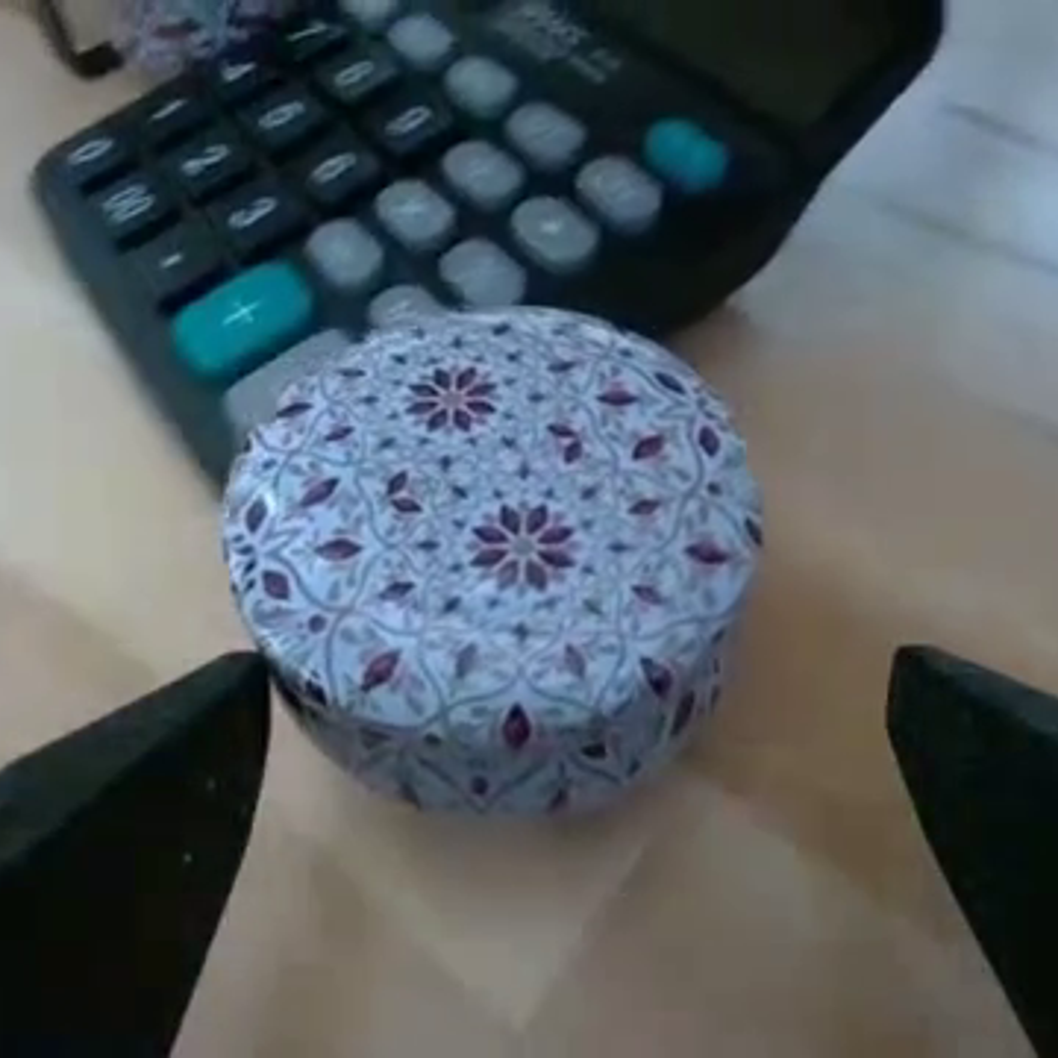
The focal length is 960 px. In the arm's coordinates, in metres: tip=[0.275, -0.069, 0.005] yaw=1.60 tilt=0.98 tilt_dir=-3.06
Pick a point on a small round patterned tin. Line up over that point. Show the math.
Small round patterned tin: pixel (498, 545)
Where the gripper would land: (598, 690)
Offset right in the image ≈ -0.010 m
Offset up in the image ≈ 0.006 m
Image right, in the arm's axes = (cos(yaw), sin(yaw)) = (cos(1.60), sin(1.60)) = (-0.029, 1.000)
Image up, in the arm's axes = (-sin(yaw), cos(yaw)) = (-1.000, -0.029)
Move = offset right · image right + offset up · image up = -0.010 · (-0.029, 1.000) + 0.006 · (-1.000, -0.029) = (-0.006, -0.010) m
New position = tip + move = (0.275, -0.069) + (-0.006, -0.010) = (0.269, -0.079) m
Distance to move = √((-0.006)² + (-0.010)²) = 0.012 m
Lined up already (within 0.02 m)? 0.012 < 0.02, so yes
